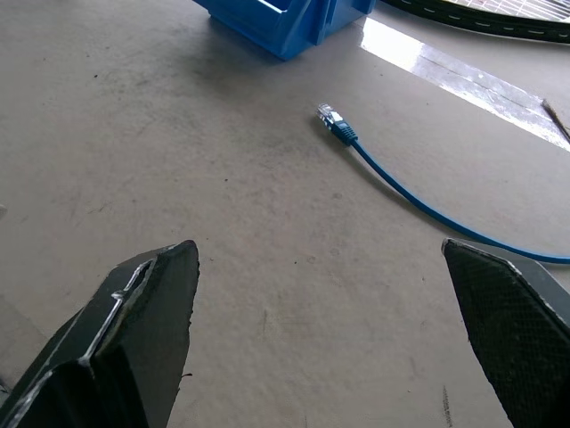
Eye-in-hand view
* **the point at column 131, row 176 depth from viewpoint:** 21.7 centimeters
* **d(the point at column 313, row 129, the point at column 131, row 176):** 12.9 centimeters
* **front-most of the point at column 411, row 22, the point at column 259, row 295:** The point at column 259, row 295
* **spatial distance the point at column 347, row 288 to the point at column 191, row 198:** 10.5 centimeters
* **the point at column 191, row 198 depth estimate:** 21.3 centimeters
* **depth separation the point at column 405, row 374 to the point at column 313, row 129:** 9.0 centimeters
